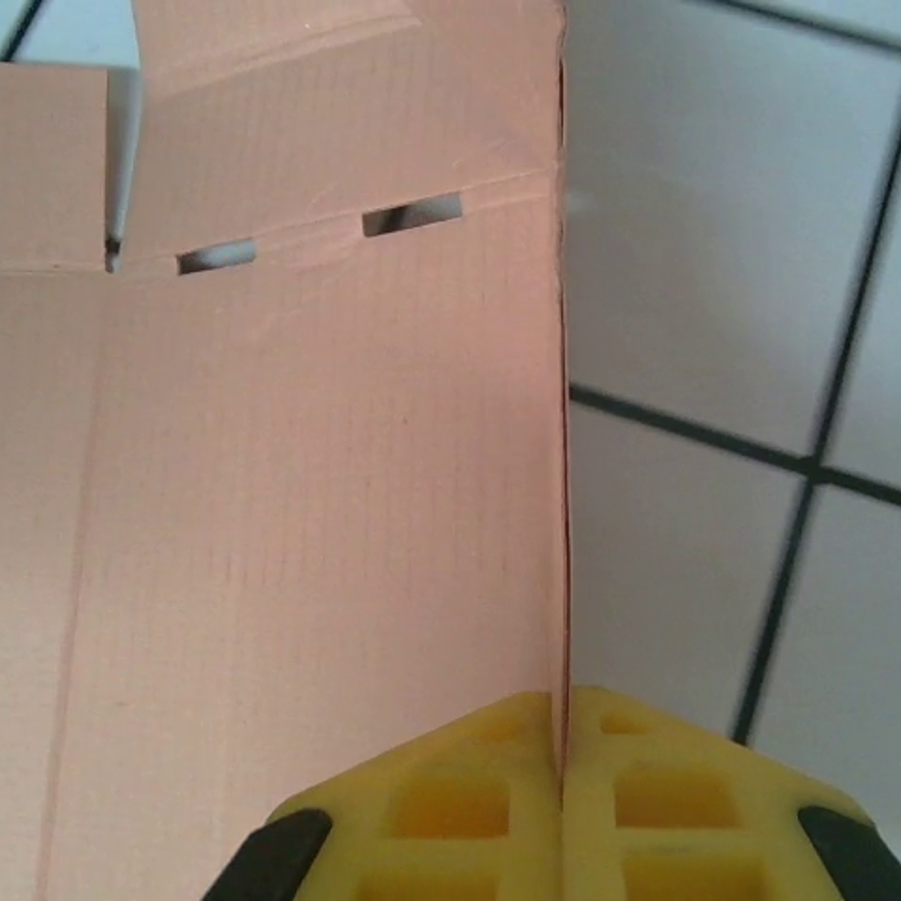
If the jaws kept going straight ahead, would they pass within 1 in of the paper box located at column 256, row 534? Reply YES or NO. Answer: NO
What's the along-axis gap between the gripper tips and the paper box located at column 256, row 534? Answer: roughly 5.1 cm
